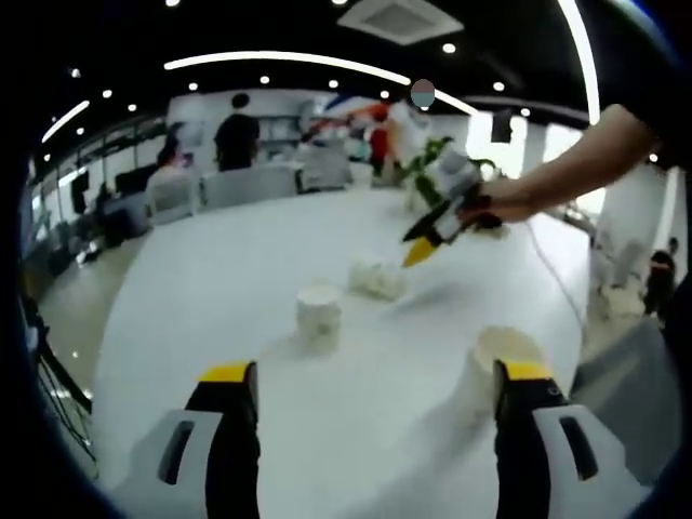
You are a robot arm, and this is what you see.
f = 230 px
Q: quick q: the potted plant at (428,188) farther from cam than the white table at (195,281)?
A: yes
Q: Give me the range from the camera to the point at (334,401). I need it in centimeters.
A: 22.3 cm
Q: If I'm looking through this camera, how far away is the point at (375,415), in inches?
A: 8.3 in
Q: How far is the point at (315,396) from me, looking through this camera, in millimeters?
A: 226 mm
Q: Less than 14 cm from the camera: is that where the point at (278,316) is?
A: no
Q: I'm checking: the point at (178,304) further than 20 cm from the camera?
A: yes
